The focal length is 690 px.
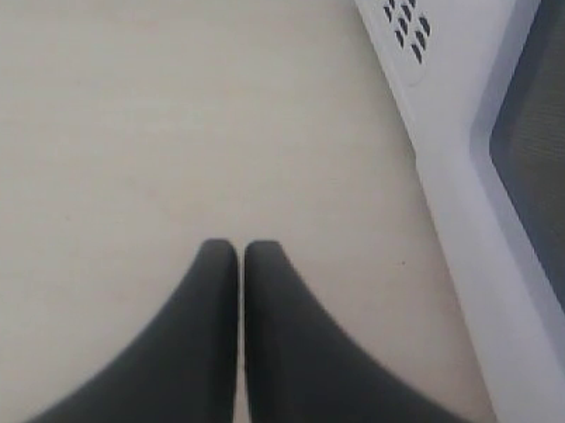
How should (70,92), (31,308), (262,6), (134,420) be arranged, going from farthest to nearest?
(262,6) > (70,92) > (31,308) > (134,420)

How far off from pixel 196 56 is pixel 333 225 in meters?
0.21

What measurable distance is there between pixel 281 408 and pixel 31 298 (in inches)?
11.91

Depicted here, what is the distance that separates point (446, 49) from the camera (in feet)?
1.32

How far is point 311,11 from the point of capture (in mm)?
638

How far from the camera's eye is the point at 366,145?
0.48 m

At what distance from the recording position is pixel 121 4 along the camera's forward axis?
60.7 centimetres

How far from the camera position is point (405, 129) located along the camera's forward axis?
49.7 cm

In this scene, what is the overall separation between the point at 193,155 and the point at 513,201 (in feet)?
0.67

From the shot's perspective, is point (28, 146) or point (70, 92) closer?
point (28, 146)

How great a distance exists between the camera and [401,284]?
1.253 feet

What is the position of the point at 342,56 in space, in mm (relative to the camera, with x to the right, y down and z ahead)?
(51, -130, 575)

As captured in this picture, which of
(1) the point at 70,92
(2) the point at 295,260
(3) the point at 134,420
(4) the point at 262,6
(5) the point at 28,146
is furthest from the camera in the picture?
(4) the point at 262,6

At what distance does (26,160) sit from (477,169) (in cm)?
26.6

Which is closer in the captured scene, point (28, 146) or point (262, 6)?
point (28, 146)

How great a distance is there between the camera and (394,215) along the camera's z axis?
42.5 centimetres

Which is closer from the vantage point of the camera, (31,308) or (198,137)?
(31,308)

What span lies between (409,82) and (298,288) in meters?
0.40

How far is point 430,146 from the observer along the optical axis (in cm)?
42.5

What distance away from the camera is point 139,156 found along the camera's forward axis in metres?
0.44

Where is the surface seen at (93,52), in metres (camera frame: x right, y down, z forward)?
(-0.150, -0.126, 0.535)

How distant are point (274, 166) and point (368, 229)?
7.6cm

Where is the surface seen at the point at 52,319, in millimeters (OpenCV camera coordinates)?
(-110, 51, 335)
